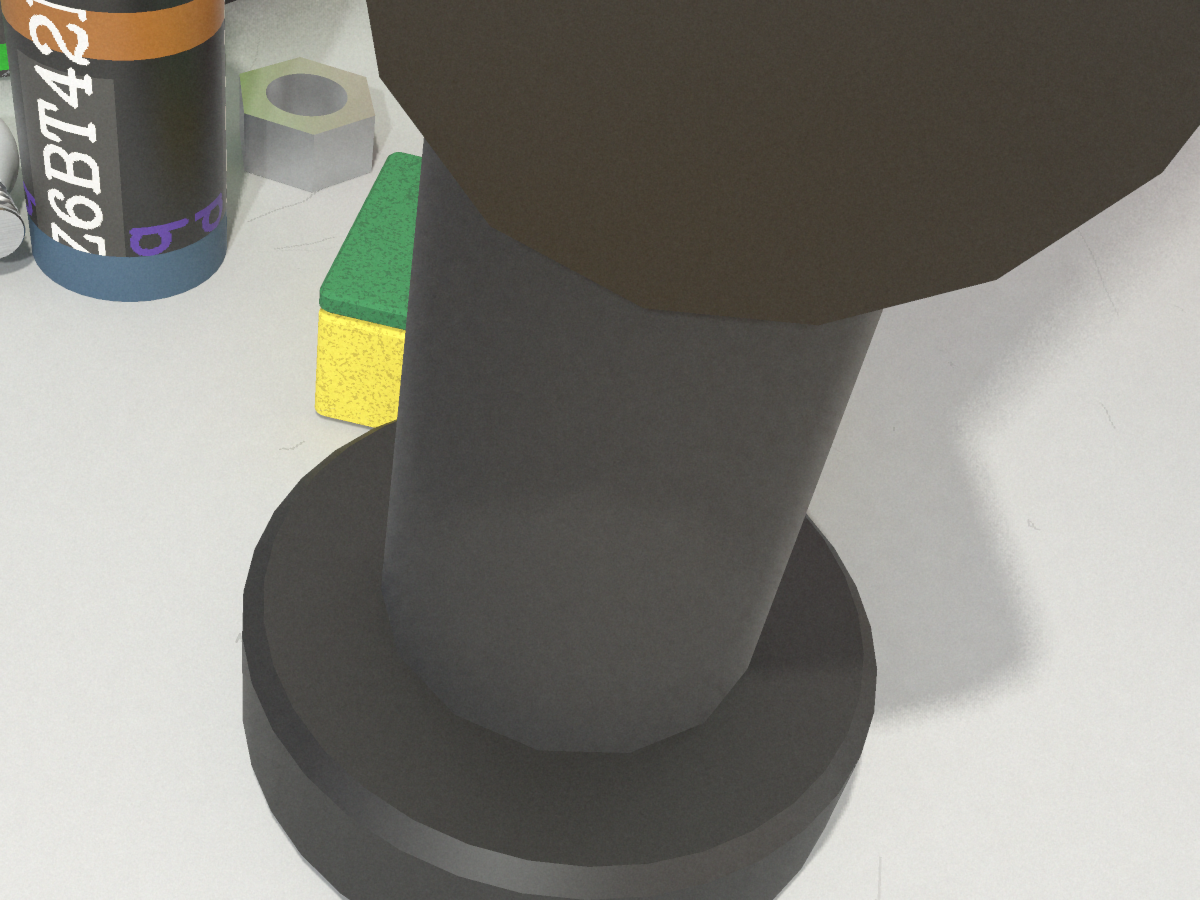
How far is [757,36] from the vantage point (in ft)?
0.501

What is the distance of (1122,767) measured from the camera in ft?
1.091

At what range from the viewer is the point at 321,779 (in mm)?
259

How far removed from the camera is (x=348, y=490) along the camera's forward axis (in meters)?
0.307

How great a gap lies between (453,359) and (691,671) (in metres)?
0.076

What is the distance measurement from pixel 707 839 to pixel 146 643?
0.131 meters

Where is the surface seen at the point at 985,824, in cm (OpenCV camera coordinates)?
(8.3, 8.1, 31.5)

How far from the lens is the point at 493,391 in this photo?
21.8cm

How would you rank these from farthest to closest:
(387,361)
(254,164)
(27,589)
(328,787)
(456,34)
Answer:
1. (254,164)
2. (387,361)
3. (27,589)
4. (328,787)
5. (456,34)

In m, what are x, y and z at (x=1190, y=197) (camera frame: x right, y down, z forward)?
(0.214, -0.091, 0.528)

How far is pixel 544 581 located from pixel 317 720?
0.186ft

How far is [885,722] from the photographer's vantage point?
1.085ft

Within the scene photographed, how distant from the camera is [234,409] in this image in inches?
14.51

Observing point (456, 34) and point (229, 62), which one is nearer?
point (456, 34)

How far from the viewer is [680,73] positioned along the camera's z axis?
15.5 centimetres

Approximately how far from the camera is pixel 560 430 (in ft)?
0.711

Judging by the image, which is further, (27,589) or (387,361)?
(387,361)

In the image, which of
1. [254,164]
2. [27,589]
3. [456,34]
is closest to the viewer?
[456,34]

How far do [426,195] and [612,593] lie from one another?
7.0cm

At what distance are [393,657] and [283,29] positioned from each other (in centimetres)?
30.4

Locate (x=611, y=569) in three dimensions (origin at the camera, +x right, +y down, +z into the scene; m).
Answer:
(0.002, 0.019, 0.234)

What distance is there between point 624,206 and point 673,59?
19mm

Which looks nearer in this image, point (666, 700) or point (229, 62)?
point (666, 700)
